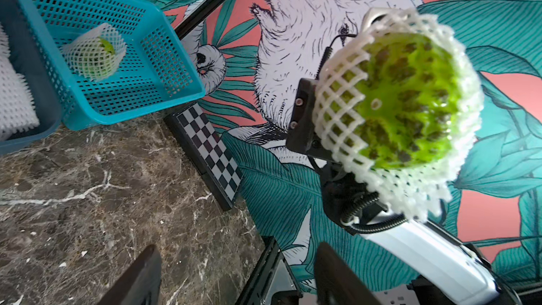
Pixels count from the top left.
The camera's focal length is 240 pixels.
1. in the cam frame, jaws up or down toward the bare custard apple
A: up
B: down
A
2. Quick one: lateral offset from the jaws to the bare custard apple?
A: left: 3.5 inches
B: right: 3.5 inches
B
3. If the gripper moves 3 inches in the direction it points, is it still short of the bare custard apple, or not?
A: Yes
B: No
B
